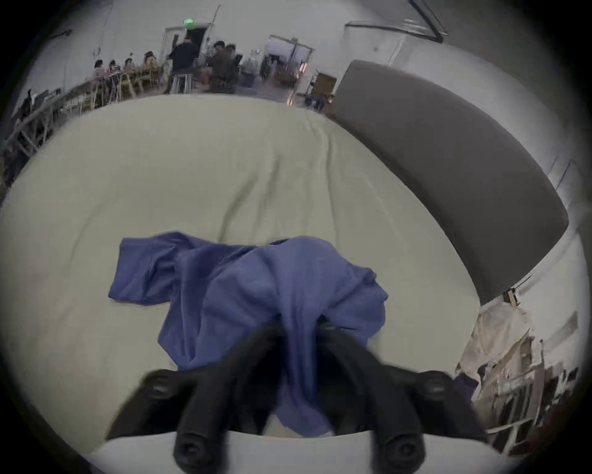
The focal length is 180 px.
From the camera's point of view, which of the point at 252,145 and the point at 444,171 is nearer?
the point at 252,145

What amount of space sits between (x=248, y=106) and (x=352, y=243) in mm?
826

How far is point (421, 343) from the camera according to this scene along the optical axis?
21.5cm

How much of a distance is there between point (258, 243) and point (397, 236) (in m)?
0.327

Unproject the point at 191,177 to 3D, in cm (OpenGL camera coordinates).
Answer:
(-19.2, 11.0, -27.5)

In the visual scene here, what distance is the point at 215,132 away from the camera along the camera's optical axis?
0.411m

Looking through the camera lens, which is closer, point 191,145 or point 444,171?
point 191,145

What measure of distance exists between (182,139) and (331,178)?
41.3 cm

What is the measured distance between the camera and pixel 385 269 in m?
0.294

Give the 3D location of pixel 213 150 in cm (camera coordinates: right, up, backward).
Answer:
(-19.4, 20.4, -34.9)

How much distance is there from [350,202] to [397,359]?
33.2 centimetres

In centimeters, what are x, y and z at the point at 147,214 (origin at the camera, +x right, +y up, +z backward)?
(-22.4, 3.4, -20.1)

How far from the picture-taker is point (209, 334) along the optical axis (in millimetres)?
136

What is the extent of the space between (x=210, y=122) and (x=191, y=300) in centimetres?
55.7

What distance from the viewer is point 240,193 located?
11.40 inches

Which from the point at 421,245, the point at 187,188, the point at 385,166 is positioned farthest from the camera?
the point at 385,166

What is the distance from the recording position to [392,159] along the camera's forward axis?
0.717m

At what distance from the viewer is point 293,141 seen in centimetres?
51.6

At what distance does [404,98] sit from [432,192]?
1.596 feet

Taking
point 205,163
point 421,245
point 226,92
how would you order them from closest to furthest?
point 205,163 < point 421,245 < point 226,92

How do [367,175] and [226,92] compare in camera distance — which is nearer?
[367,175]

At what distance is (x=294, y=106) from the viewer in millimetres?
982

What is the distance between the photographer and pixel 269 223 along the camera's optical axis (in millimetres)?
268
